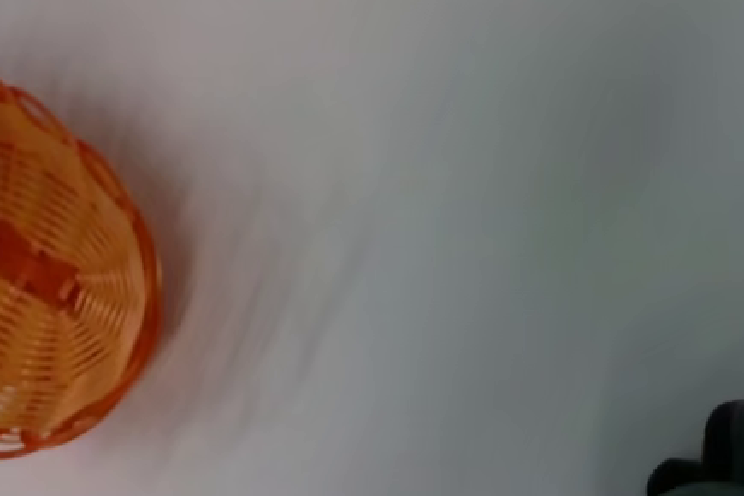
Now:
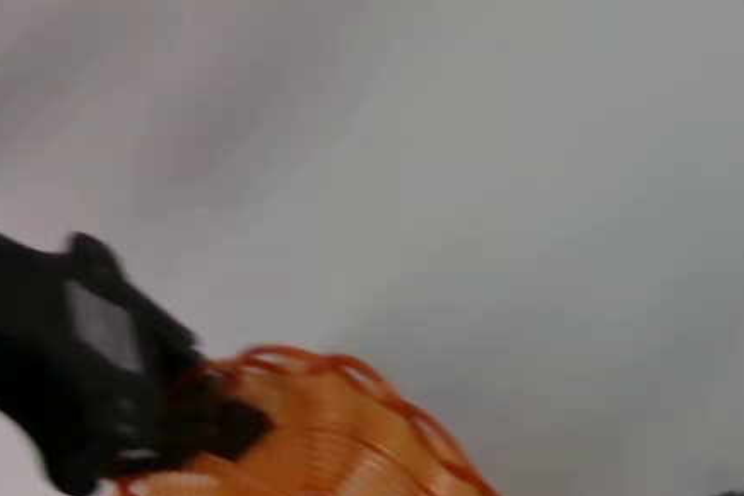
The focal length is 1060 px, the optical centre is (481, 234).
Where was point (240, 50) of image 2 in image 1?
out of view
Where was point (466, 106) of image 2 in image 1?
out of view
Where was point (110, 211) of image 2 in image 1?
out of view
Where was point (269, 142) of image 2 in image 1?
out of view
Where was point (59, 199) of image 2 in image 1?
out of view
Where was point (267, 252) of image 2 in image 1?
out of view
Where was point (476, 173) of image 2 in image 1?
out of view
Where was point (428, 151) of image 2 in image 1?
out of view
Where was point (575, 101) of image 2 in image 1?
out of view
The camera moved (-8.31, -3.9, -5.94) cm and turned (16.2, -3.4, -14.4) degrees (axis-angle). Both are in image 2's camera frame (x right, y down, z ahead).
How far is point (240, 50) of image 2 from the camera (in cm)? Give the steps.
Same point in image 1: out of view, so can't triangulate
Depth ~ 54.4 cm
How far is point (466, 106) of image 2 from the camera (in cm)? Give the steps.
Same point in image 1: out of view, so can't triangulate
Depth ~ 48.6 cm
